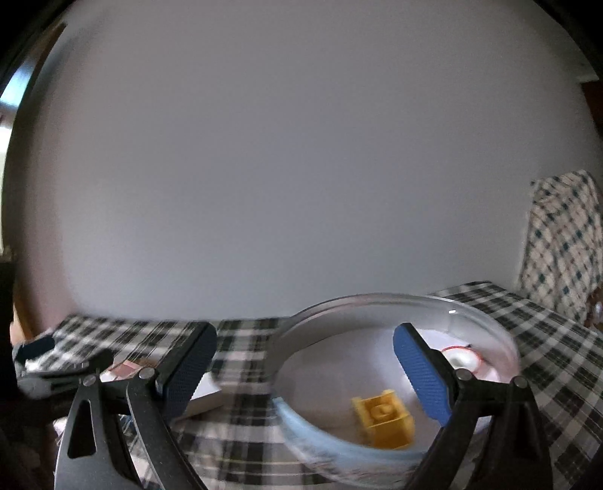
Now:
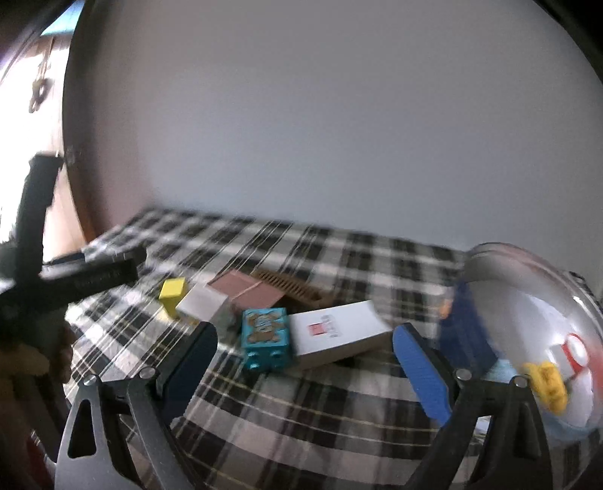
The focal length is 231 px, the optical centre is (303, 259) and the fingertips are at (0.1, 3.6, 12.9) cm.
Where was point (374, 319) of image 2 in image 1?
[209, 384]
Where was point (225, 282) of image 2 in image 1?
[119, 369]
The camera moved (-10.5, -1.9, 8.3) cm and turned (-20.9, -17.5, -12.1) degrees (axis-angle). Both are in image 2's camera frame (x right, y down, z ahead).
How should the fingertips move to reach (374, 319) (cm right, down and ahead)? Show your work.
Same point in image 1: (209, 384)
Lens distortion: too large to triangulate
Depth ≈ 18.1 cm
Right of the camera ≈ 5.9 cm
Down from the camera ≈ 4.9 cm
Offset = (right, down, depth) − fingertips = (5.9, 4.9, 18.1) − (0.1, 3.6, 12.9) = (5.8, 1.3, 5.2) cm
Between the fingers? no
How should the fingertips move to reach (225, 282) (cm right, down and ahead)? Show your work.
Same point in image 1: (119, 369)
Lens distortion: too large to triangulate
Depth ≈ 22.7 cm
Right of the camera ≈ -8.0 cm
Down from the camera ≈ 2.3 cm
Offset = (right, down, depth) − fingertips = (-8.0, 2.3, 22.7) − (0.1, 3.6, 12.9) = (-8.1, -1.3, 9.8) cm
Between the fingers? no
